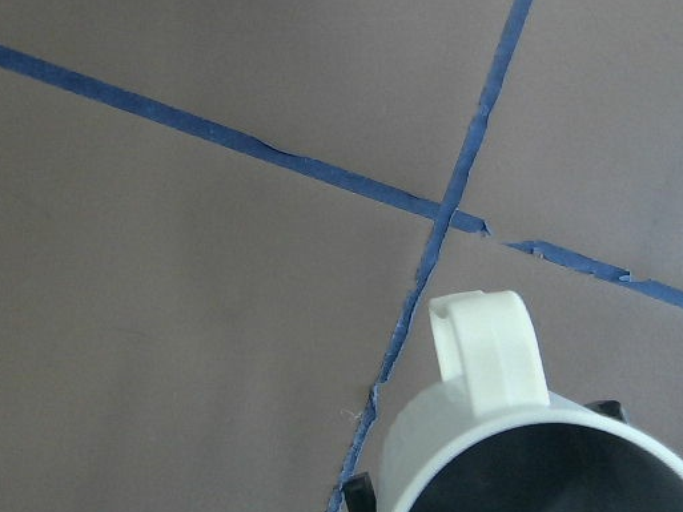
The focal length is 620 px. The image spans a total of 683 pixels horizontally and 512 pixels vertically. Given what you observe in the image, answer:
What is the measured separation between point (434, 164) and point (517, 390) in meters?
0.193

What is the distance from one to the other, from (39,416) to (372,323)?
0.187m

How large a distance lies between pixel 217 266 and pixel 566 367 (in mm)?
219

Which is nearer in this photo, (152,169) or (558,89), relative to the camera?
(152,169)

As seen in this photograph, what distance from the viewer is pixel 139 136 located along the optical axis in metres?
0.317

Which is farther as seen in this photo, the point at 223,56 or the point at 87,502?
the point at 87,502

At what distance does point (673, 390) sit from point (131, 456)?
334mm

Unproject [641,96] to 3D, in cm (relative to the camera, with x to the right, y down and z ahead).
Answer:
(17.3, -9.2, 35.3)

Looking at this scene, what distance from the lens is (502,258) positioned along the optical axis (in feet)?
1.178

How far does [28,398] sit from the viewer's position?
335 millimetres

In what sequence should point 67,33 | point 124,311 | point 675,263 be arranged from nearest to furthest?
point 67,33, point 124,311, point 675,263

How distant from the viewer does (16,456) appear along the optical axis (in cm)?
34.0

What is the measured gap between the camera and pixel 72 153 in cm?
31.4

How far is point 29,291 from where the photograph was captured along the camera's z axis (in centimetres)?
32.5

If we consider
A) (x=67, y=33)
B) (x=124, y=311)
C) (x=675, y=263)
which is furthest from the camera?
(x=675, y=263)

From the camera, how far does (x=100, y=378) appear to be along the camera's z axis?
1.111 ft

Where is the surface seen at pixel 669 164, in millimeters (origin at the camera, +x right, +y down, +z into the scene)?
(195, -55, 363)

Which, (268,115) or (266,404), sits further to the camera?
(266,404)

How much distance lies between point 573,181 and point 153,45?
241 millimetres

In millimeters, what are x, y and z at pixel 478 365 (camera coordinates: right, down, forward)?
(39, 31, 176)

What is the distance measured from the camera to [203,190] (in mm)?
327

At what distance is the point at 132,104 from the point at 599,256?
0.908ft

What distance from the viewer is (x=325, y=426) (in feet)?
1.190
